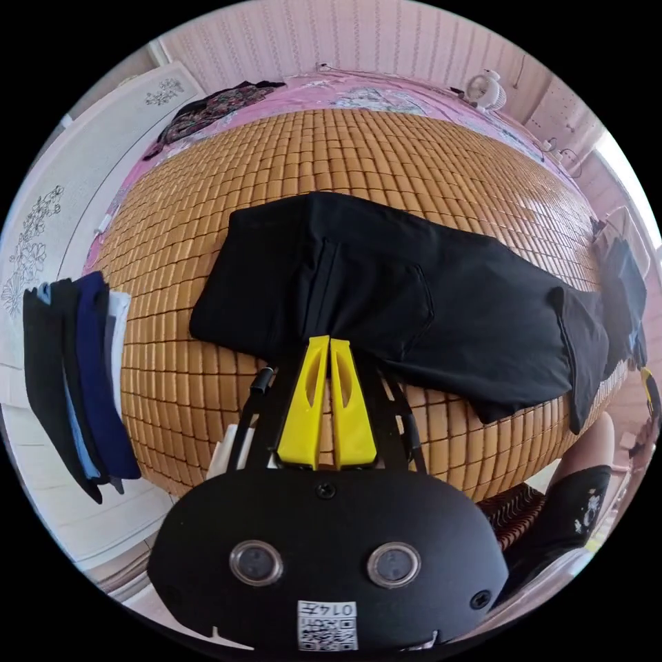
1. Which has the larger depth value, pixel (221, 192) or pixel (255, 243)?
pixel (221, 192)
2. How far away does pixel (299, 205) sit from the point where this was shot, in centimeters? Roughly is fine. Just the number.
24
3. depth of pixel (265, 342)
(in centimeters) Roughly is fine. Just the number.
21
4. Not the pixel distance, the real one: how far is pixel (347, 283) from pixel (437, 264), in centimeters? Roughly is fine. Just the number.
13
